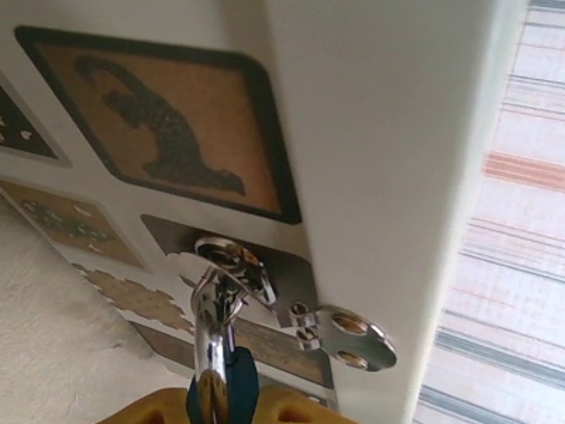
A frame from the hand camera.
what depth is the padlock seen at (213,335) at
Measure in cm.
7.9cm from the camera.
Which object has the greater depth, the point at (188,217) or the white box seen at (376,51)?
Farther: the point at (188,217)
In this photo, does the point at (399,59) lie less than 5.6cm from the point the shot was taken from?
yes
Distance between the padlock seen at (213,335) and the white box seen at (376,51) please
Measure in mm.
Estimated: 51mm.
